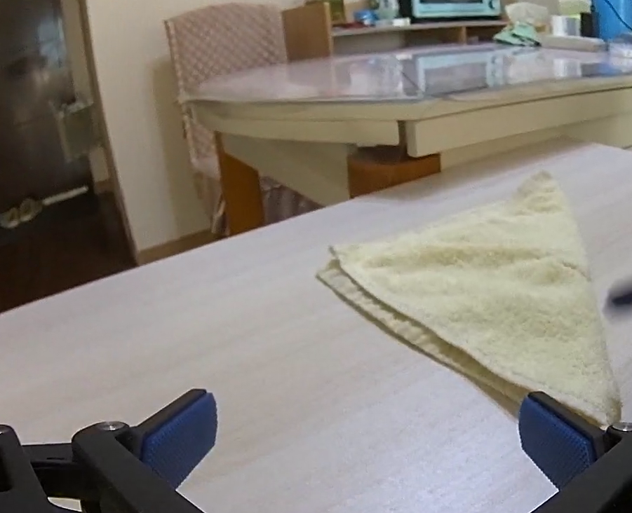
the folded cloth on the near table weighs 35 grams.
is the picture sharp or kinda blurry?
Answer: a bit soft and grainy
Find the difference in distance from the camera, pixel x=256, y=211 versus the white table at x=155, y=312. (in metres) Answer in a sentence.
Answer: The gap is 0.84 metres.
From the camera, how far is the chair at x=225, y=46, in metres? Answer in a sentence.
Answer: It's about 1.72 metres away.
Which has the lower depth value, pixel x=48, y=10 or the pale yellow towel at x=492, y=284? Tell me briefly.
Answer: Closer: the pale yellow towel at x=492, y=284
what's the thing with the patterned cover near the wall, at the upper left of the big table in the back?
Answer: it's a chair with a patterned fabric cover.
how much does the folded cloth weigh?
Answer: 35 grams
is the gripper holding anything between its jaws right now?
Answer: no, the jaws are wide open and not gripping anything.
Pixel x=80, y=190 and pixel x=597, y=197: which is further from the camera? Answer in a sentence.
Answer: Pixel x=80, y=190 is deeper.
